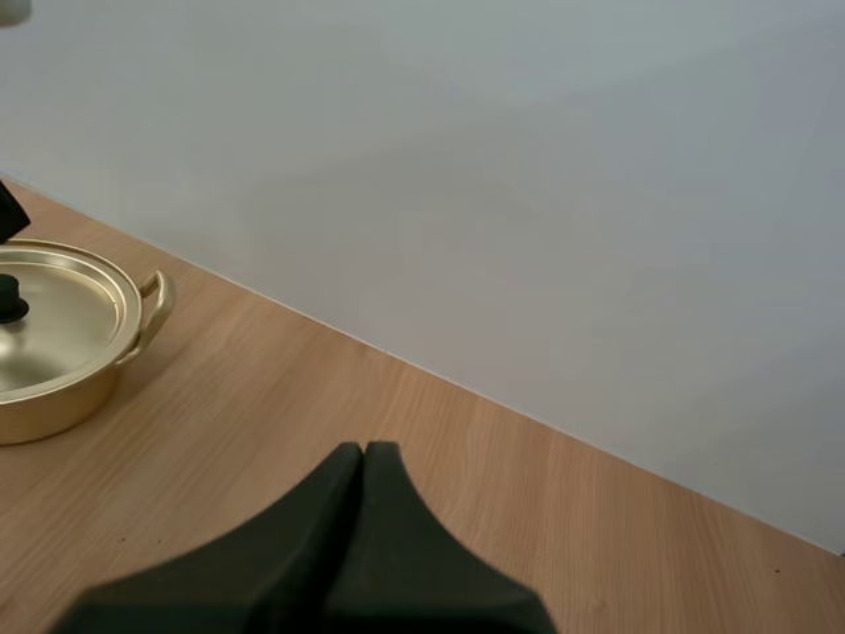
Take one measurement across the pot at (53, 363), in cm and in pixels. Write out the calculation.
Actual span ≈ 13.6 cm
Opposite edges: (85, 250), (85, 419)
Span in pixels = 419 - 250 = 169 px
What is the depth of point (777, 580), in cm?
47.4
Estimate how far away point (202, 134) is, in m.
0.453
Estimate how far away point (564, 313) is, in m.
0.452
